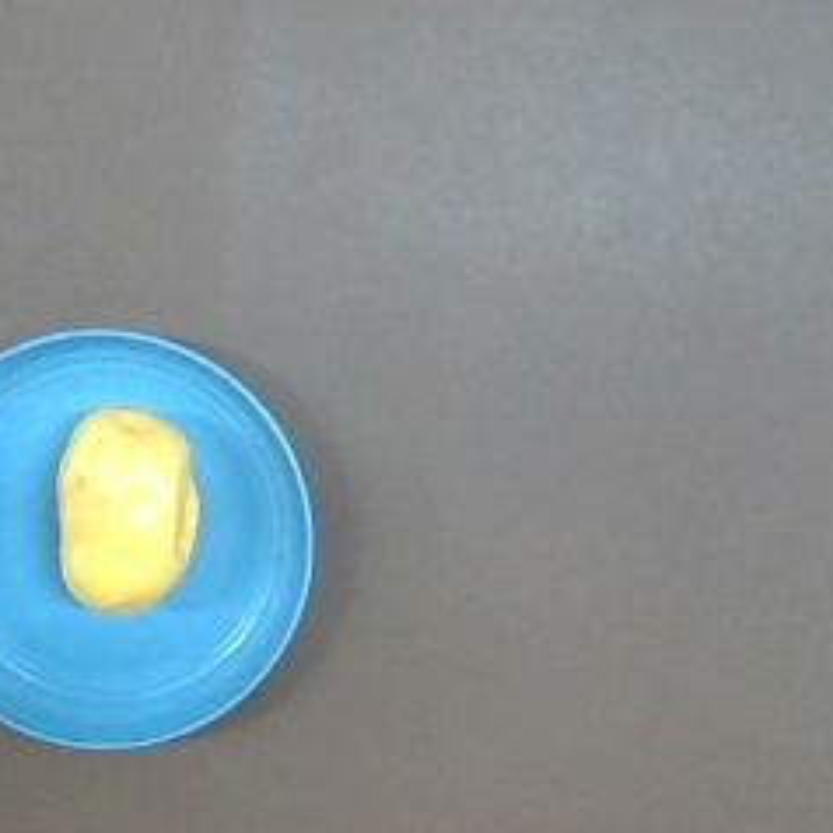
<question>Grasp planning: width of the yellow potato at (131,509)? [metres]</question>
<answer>0.061 m</answer>
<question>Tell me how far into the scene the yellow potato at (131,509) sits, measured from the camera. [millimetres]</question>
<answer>602 mm</answer>
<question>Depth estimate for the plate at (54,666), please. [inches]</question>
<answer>25.6 in</answer>
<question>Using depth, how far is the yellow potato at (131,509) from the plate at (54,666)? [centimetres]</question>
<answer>10.2 cm</answer>
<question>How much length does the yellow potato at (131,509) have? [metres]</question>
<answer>0.090 m</answer>
